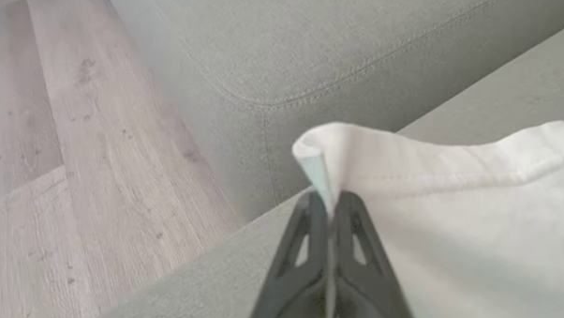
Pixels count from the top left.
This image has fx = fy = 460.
Looking through the camera, the spot at [444, 65] is about 472 millimetres away.
The distance between the lens and the spot at [129, 259] is 803 millimetres.
The segment joining the spot at [151, 158] and the spot at [34, 203] has a length of 250 millimetres.
The estimated depth of the spot at [546, 14] from the camera is 501 millimetres.
The spot at [34, 203] appears at a camera distance of 973 millimetres.
